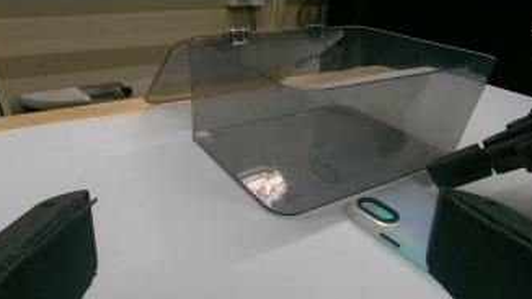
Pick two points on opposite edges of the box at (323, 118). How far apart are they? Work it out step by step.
Physical span: about 25.3 cm
Edges: (193, 124), (471, 113)
Span in the image = sqrt((471 - 193)^2 + (124 - 113)^2) = 278 px
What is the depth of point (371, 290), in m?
0.208
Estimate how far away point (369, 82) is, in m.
0.226
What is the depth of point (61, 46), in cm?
126.6
